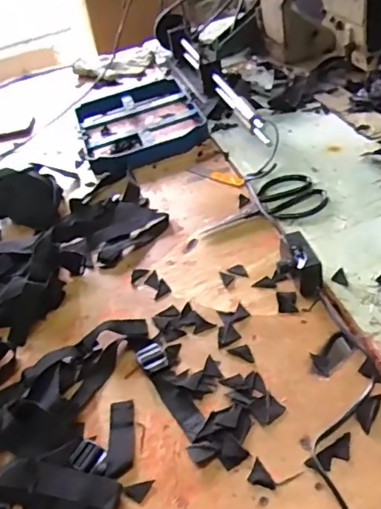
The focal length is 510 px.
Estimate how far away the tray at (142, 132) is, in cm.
96.6
